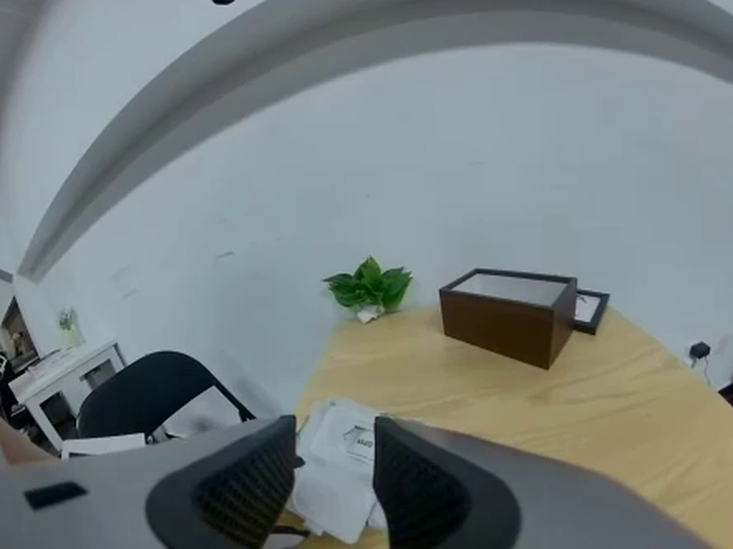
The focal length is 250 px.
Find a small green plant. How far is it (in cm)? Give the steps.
Position in the image: (370, 284)
Edges: (325, 282), (408, 287)
Apparent size = √((408 - 325)² + (287 - 282)²) = 83 px
Physical size ≈ 21.4 cm
Distance from the camera = focal length × physical size / apparent size = 250 × 21.4 / 83 = 64.5 cm
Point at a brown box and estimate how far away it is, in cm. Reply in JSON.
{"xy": [508, 315], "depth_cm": 33.1}
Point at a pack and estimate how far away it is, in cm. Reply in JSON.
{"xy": [339, 453], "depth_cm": 23.9}
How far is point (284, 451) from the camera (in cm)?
9.4
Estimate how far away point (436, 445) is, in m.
0.077
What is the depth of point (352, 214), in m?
0.598
